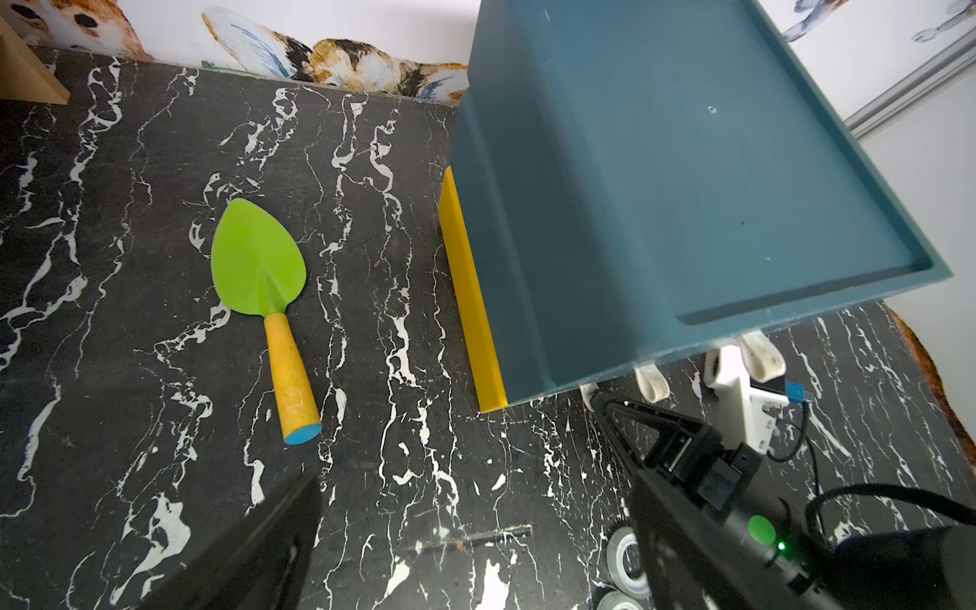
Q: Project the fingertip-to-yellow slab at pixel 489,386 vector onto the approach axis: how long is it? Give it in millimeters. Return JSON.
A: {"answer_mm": 143}
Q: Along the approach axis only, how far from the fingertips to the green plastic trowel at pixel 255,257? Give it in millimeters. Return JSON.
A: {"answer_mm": 224}
